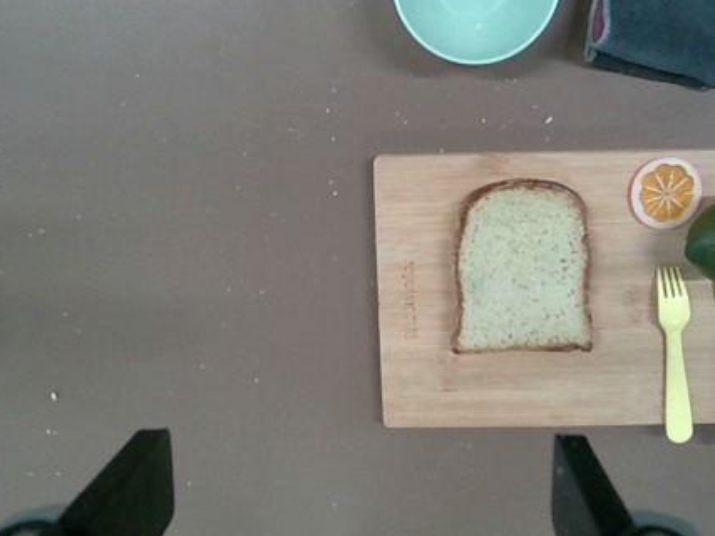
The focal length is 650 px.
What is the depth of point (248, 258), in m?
0.556
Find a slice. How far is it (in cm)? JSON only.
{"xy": [521, 265], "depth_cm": 52.0}
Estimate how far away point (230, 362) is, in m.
0.575
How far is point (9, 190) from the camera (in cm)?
55.0
